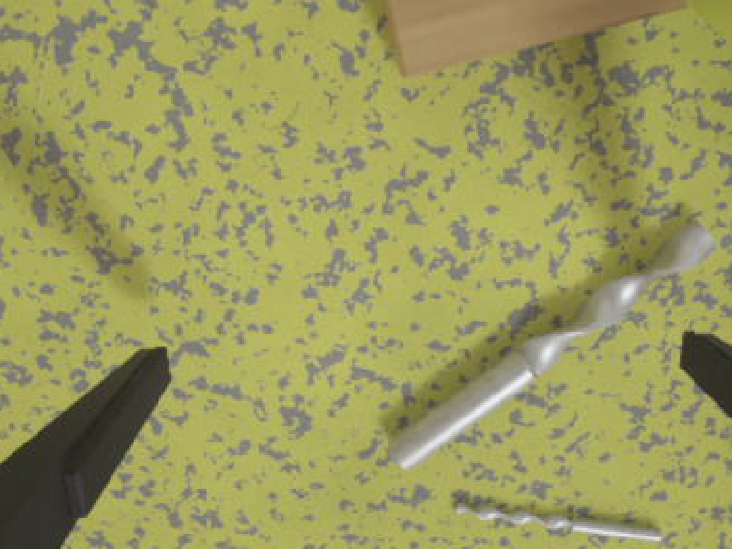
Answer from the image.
Question: Is the spot at pixel x=460, y=477 or is the spot at pixel x=625, y=169 the farther one from the camera?
Answer: The spot at pixel x=460, y=477.

Question: If I drew a straight line from the spot at pixel x=467, y=404 to the spot at pixel x=364, y=150, how long would it be? Measure in cm.
Answer: About 6.1 cm.

Question: Estimate the true distance between the spot at pixel x=35, y=198 and the spot at pixel x=625, y=169. Measure in cm.
Answer: About 12.6 cm.

Question: Work out how far the spot at pixel x=467, y=404 is from the camera's viewpoint. Measure in cm.
Answer: About 14.7 cm.

Question: Distance of the spot at pixel x=364, y=150 from the lens? Measure in cm.
Answer: About 13.5 cm.

Question: Does the gap between the lens and the spot at pixel x=35, y=198 exceed 30 cm? Reply YES or NO.
Answer: NO.

